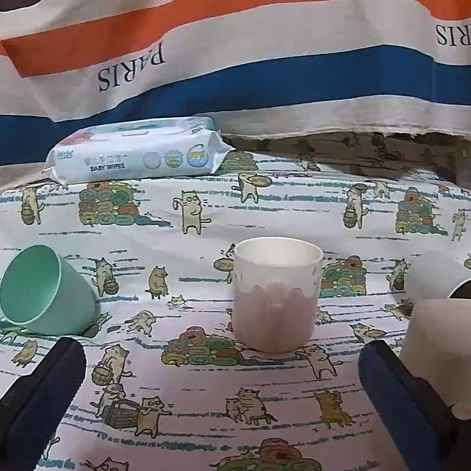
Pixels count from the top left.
- Which side should I shove the grey cup @ column 442, row 277 from, left or right, so it slides out of the frame across the closer side edge?
= left
- If the camera were centred on the green cup @ column 43, row 289 and should pan to centre the pink-and-white mug, which pan direction would be an error, right or left?
= left
- If the robot kept only the right half of the image, would the green cup @ column 43, row 289 still be visible?
= no
- If you moved straight from the lens to each object at the same pace, which trip, to the beige cup @ column 456, row 359 or the grey cup @ column 442, row 277, would be quicker?
= the beige cup
